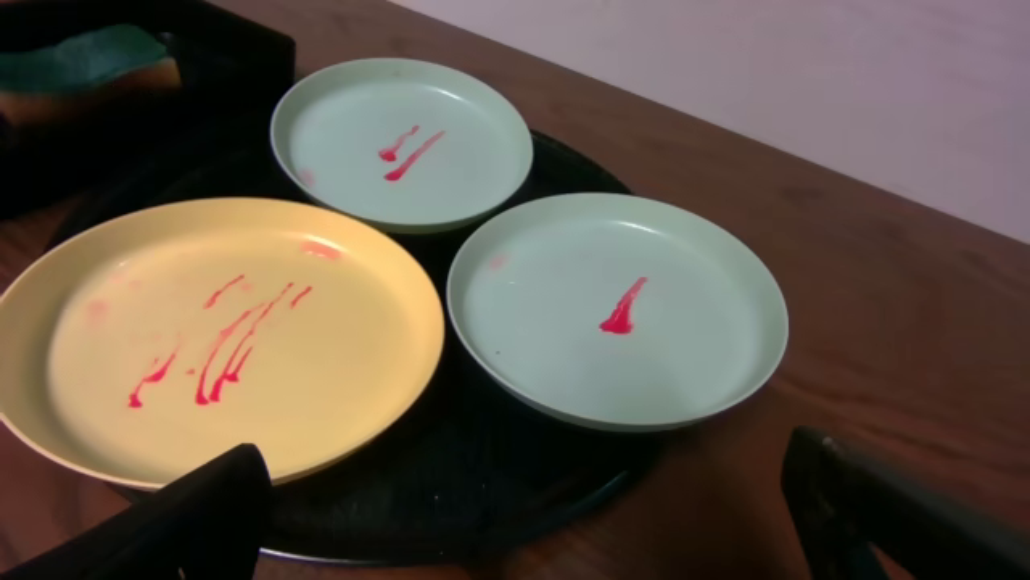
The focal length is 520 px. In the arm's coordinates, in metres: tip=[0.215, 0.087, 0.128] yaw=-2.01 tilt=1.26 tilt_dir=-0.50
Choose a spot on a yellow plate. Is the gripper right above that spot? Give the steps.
Yellow plate: at (210, 348)
Where the gripper would land: below the image
Gap right in the image ≈ -0.126 m
Gap up in the image ≈ 0.117 m
Image right, in the arm's axes = (cos(yaw), sin(yaw)) = (cos(-2.01), sin(-2.01)) = (-0.425, -0.905)
Image up, in the arm's axes = (-sin(yaw), cos(yaw)) = (0.905, -0.425)
Move = gap right × image right + gap up × image up = -0.126 × (-0.425, -0.905) + 0.117 × (0.905, -0.425) = (0.159, 0.064) m
New position = tip + move = (0.215, 0.087) + (0.159, 0.064) = (0.374, 0.151) m
Length of the move = √(0.159² + 0.064²) = 0.171 m
Lined up (within 0.02 m)? 0.171 ≥ 0.02, so no
